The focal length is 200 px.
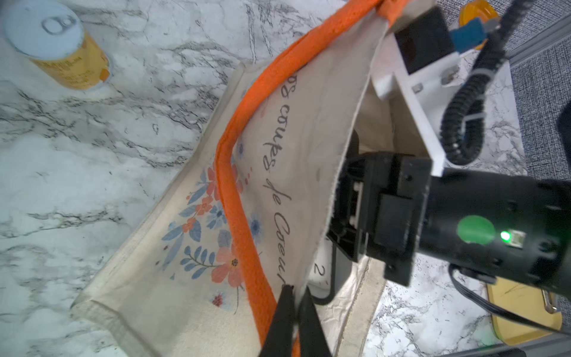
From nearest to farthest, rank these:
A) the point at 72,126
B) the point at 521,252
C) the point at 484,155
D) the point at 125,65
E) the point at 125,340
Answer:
the point at 521,252 < the point at 125,340 < the point at 72,126 < the point at 125,65 < the point at 484,155

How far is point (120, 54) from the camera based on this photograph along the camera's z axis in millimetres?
306

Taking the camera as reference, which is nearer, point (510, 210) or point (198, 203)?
point (510, 210)

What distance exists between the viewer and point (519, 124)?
0.60 meters

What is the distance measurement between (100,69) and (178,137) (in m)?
0.12

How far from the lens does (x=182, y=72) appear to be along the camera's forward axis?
0.33 metres

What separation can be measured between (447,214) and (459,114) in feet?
0.17

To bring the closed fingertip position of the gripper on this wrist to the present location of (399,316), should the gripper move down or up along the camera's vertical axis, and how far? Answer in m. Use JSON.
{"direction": "down", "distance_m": 0.183}

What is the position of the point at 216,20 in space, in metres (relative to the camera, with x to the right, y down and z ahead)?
(-0.136, -0.271, 0.357)

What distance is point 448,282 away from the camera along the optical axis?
410 mm

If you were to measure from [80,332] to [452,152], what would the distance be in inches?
16.58

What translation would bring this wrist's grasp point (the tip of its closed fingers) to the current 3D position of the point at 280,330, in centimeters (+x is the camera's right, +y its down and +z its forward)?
(-0.4, -0.4, -2.8)

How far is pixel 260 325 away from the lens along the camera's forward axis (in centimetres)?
9.9

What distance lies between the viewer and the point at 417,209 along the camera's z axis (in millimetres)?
96

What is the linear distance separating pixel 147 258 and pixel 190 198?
9.2 centimetres

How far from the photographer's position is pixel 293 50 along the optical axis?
118mm

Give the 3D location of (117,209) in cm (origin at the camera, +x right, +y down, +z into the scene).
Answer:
(-24.2, 3.5, 27.6)

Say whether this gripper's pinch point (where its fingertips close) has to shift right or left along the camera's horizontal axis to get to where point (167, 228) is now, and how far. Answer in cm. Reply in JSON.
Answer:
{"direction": "left", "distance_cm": 18.2}

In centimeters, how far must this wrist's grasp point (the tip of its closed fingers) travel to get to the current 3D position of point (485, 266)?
9.7

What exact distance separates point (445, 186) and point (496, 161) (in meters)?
0.59

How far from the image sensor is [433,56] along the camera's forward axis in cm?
11.0

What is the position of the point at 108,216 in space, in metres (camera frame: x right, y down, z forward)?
(-0.251, 0.044, 0.272)

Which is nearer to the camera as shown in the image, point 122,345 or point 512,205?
point 512,205

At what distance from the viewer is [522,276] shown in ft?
0.31

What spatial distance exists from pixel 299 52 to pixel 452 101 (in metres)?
0.09

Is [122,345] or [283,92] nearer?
[283,92]

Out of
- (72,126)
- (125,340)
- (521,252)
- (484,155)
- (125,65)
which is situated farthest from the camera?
(484,155)
